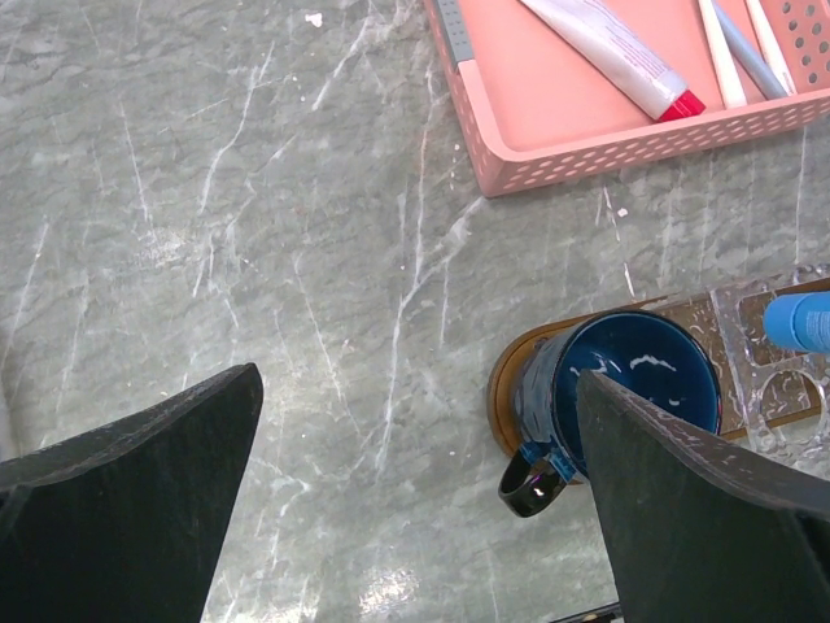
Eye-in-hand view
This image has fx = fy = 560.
Operator: Side offset from my fingertips to the tray near (503,390), in inches? No need to be exact.
Robot: right by 2
Operator: How far should the end effector advance along its axis to be level with the tray near (503,390), in inches? No need to be exact. Just the number.
Robot: 4
